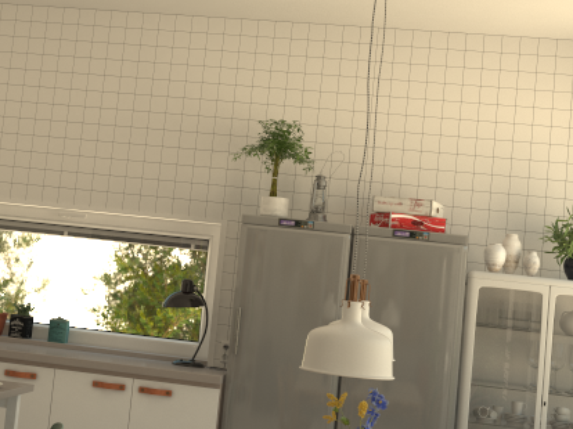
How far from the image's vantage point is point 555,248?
6.45 meters

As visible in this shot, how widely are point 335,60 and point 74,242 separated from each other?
1.85m

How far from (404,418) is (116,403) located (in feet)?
4.76

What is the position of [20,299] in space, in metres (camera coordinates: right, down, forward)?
(-1.57, 0.50, 7.15)

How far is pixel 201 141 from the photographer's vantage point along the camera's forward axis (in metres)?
6.94

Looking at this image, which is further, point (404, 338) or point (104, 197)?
point (104, 197)

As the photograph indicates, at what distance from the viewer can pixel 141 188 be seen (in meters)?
6.95

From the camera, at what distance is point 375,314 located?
6.28 m

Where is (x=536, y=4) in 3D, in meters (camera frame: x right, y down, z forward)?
(1.21, -1.03, 6.08)

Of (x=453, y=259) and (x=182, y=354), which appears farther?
(x=182, y=354)

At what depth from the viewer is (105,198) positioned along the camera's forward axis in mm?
6966

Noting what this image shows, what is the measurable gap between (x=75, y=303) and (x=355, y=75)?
208cm

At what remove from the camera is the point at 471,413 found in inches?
247

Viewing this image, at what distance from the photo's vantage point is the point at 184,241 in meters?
7.09

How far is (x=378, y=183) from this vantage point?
684cm

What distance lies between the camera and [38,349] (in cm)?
665

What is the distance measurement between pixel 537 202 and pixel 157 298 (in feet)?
7.15

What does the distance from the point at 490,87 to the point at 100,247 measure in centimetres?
239

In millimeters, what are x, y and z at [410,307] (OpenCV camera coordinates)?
(611, 462, 6265)

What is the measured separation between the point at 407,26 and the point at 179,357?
7.30 ft
